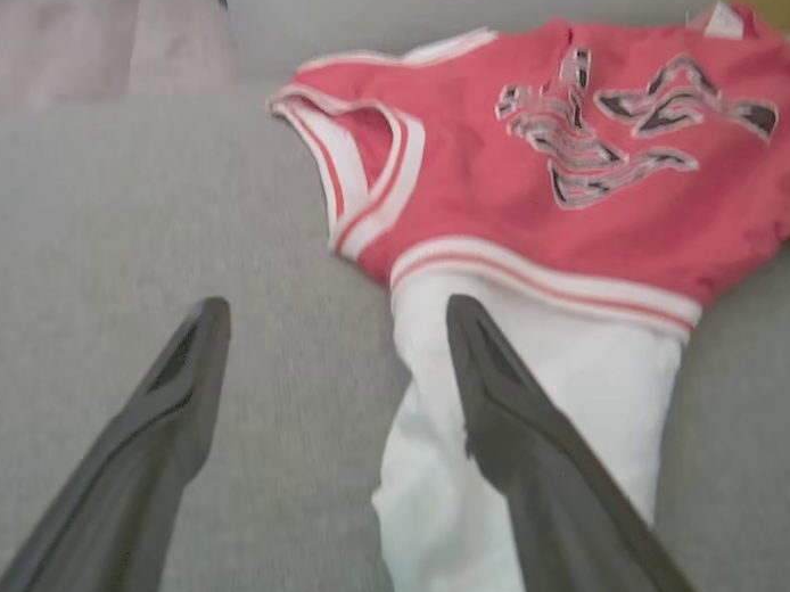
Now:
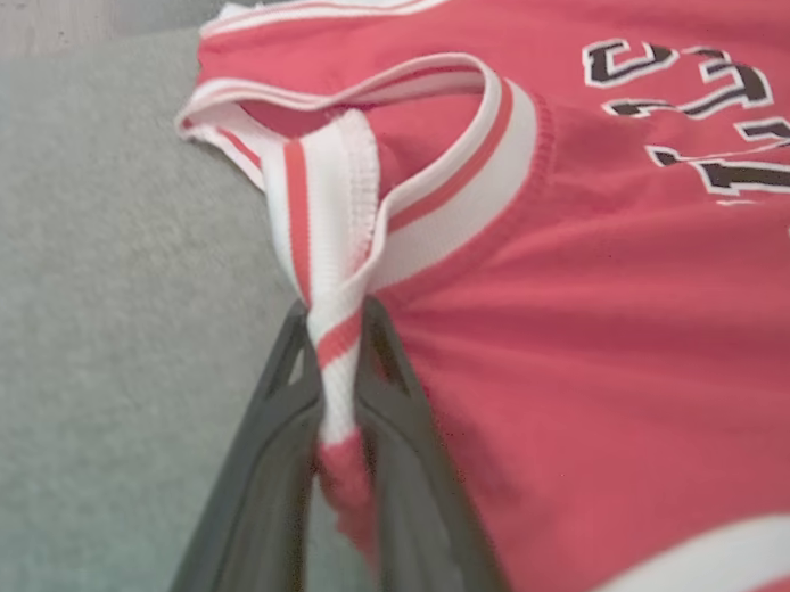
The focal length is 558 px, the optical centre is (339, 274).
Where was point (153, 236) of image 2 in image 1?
[285, 159]
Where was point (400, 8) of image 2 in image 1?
[436, 63]
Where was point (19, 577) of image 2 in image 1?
[225, 265]
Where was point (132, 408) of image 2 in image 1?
[275, 217]
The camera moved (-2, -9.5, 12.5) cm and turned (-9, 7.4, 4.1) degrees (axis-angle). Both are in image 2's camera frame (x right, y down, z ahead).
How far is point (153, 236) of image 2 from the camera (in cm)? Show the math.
Match in image 1: (285, 159)
Lens distortion: small
With the camera's turn undone = (285, 159) rotated by (9, -7.4, -4.1) degrees = (194, 67)
Disparity in y = 67 - 236 = -169 px
Pixels from centre = 67 - 274 = -207 px
Depth = (focal length * move down - pixels from centre * move ahead) / disparity = (558 * (-9.5) - (-207) * 12.5) / (-169) = (-5301 - (-2587.5)) / (-169) = -2713.5 / (-169) = 16.1 cm
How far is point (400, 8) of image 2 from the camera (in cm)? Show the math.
Match in image 1: (436, 63)
Lens distortion: small
With the camera's turn undone = (436, 63) rotated by (9, -7.4, -4.1) degrees = (348, -45)
Disparity in y = -45 - 8 = -53 px
Pixels from centre = -45 - 274 = -319 px
Depth = (focal length * move down - pixels from centre * move ahead) / disparity = (558 * (-9.5) - (-319) * 12.5) / (-53) = (-5301 - (-3987.5)) / (-53) = -1313.5 / (-53) = 24.8 cm
